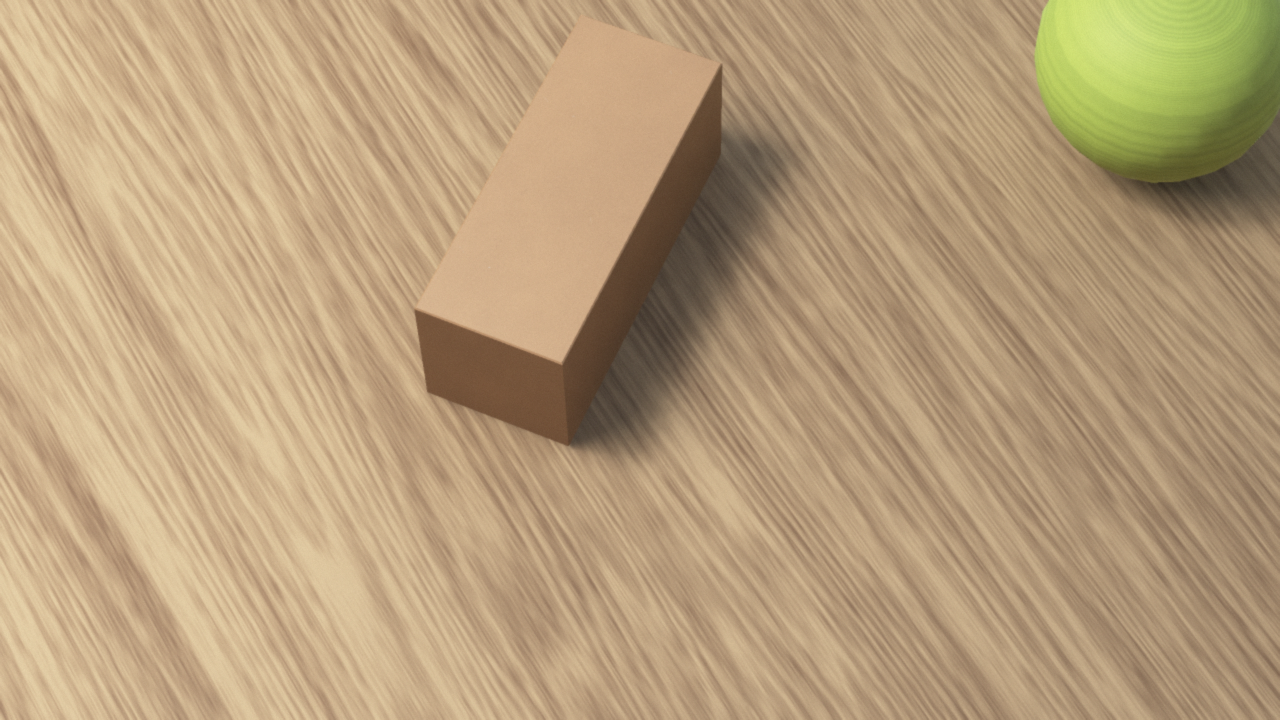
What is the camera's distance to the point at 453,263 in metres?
0.783

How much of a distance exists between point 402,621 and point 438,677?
2.0cm

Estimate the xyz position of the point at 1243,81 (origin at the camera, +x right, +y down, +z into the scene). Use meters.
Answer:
(0.167, -0.077, 0.799)

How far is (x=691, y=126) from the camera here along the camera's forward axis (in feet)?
2.653

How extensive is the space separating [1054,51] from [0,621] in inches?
13.05

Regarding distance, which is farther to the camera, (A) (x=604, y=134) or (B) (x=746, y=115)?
(B) (x=746, y=115)

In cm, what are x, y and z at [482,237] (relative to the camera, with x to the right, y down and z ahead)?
(-4.3, -3.3, 78.7)

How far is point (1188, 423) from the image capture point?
0.806m

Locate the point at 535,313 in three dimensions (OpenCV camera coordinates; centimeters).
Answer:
(-2.8, -1.2, 77.5)

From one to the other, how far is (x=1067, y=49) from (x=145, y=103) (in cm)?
27.5

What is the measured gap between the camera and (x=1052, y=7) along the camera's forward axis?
0.822 meters

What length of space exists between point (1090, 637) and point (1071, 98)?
15.3cm

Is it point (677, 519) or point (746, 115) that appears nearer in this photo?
point (677, 519)

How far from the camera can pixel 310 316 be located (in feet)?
2.719

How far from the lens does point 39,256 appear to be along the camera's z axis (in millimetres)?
841

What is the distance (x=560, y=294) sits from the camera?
2.552 ft

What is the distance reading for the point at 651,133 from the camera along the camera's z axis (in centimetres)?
80.4

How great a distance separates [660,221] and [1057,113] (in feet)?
0.386

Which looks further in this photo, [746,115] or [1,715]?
[746,115]

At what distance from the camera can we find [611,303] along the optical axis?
794mm

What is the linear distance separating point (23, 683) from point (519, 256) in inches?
6.89
